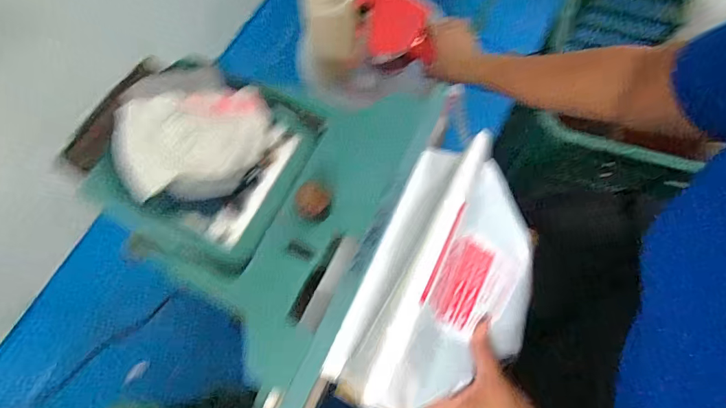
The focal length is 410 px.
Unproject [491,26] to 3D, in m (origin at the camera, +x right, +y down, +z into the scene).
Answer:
(0.246, -0.340, 0.777)

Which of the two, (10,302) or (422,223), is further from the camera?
(10,302)

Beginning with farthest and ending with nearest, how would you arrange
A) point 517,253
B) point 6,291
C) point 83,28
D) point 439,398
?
1. point 6,291
2. point 83,28
3. point 517,253
4. point 439,398

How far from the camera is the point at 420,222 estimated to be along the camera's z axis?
16.27 inches

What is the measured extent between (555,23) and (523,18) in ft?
0.224

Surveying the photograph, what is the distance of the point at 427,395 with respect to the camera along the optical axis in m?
0.360

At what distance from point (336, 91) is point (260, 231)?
0.350 metres

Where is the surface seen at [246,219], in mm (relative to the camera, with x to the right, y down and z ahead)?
(-115, 15, 408)

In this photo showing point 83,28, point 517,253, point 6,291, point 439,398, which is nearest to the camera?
point 439,398

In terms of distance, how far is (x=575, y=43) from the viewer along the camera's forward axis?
2.684ft

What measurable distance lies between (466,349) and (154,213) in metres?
0.314

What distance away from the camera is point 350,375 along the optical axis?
13.93 inches

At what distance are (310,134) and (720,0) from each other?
704 millimetres

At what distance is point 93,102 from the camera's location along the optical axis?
0.841 metres

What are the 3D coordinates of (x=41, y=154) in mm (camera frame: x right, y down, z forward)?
(-661, -101, 855)

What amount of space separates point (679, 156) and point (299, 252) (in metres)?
0.536

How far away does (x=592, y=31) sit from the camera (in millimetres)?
796

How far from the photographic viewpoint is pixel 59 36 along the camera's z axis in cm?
73.0

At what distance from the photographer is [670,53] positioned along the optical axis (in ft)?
1.253

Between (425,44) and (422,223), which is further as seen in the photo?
(425,44)

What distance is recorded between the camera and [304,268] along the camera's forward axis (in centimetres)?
38.0

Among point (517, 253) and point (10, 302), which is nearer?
point (517, 253)

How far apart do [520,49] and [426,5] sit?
0.797 ft
